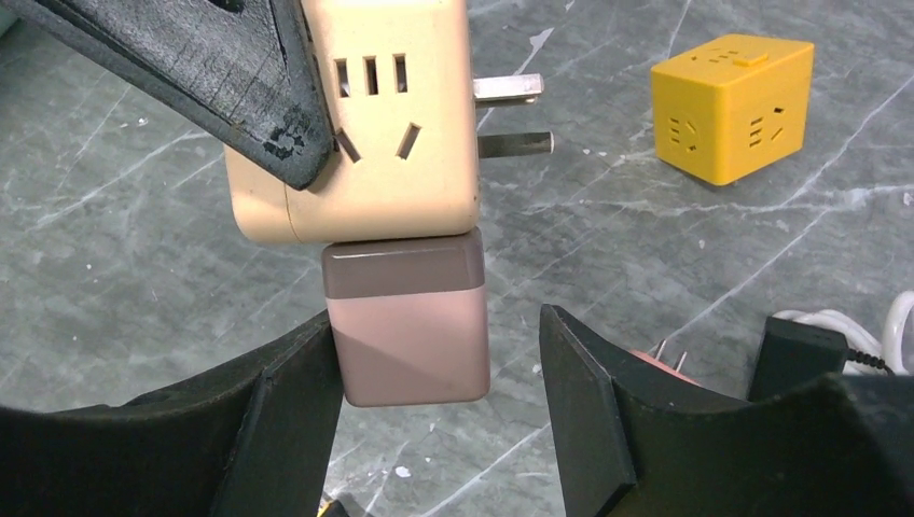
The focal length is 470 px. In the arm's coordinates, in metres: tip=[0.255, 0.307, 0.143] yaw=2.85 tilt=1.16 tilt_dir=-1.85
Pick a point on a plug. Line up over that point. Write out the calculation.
Plug: at (395, 189)
Spot straight below the gripper: (447, 315)
Error right in the picture ≈ -0.008 m
Error up in the picture ≈ 0.020 m
Picture right, in the arm's axes = (cos(yaw), sin(yaw)) = (cos(2.85), sin(2.85)) = (-0.958, 0.287)
Picture up, in the arm's axes = (-sin(yaw), cos(yaw)) = (-0.287, -0.958)
Move = error right × picture right + error up × picture up = -0.008 × (-0.958, 0.287) + 0.020 × (-0.287, -0.958) = (0.002, -0.021) m
Target = tip + move = (0.255, 0.307) + (0.002, -0.021) = (0.257, 0.286) m
Length of the move = √(0.002² + (-0.021)²) = 0.021 m
Lined up already (within 0.02 m)? 0.021 ≥ 0.02, so no
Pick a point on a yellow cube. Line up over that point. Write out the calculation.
Yellow cube: at (731, 86)
Spot straight below the gripper: (447, 315)
Error right in the picture ≈ 0.135 m
Error up in the picture ≈ 0.121 m
Picture right, in the arm's axes = (cos(yaw), sin(yaw)) = (cos(2.85), sin(2.85)) = (-0.958, 0.287)
Picture up, in the arm's axes = (-sin(yaw), cos(yaw)) = (-0.287, -0.958)
Move = error right × picture right + error up × picture up = 0.135 × (-0.958, 0.287) + 0.121 × (-0.287, -0.958) = (-0.164, -0.077) m
Target = tip + move = (0.255, 0.307) + (-0.164, -0.077) = (0.091, 0.230) m
Length of the move = √((-0.164)² + (-0.077)²) = 0.181 m
Lined up already (within 0.02 m)? 0.181 ≥ 0.02, so no
